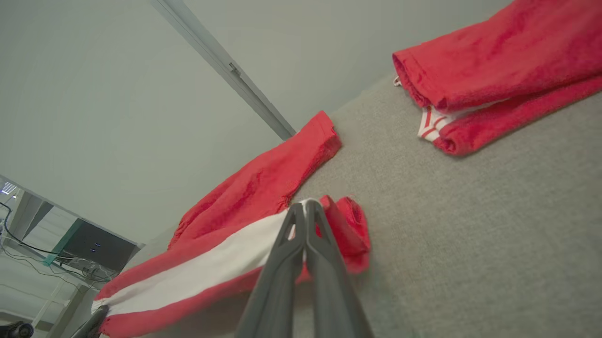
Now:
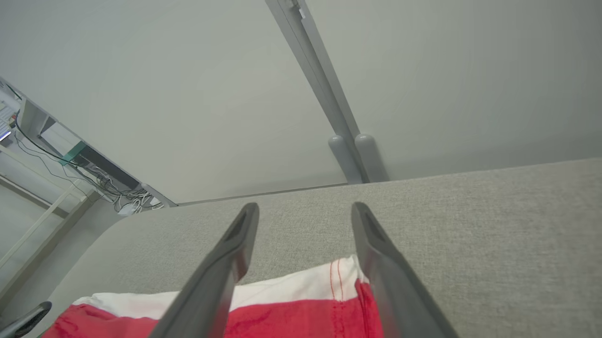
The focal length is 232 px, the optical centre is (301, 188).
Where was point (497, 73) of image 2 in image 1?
[353, 71]
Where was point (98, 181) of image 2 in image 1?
[84, 273]
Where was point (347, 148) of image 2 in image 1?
hidden
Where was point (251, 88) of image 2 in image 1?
[218, 124]
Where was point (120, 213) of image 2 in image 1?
hidden
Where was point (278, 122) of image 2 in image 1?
[242, 143]
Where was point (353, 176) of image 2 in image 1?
hidden
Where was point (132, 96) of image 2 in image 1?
[128, 159]
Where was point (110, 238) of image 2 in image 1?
[136, 257]
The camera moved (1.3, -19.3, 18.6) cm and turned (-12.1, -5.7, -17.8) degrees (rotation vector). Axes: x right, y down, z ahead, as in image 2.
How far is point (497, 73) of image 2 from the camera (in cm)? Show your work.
Match in image 1: (353, 71)
Lens distortion: too large to triangulate
Depth ≈ 32.7 cm
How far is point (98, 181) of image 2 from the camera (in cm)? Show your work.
Match in image 1: (84, 273)
Lens distortion: too large to triangulate
Depth ≈ 180.6 cm
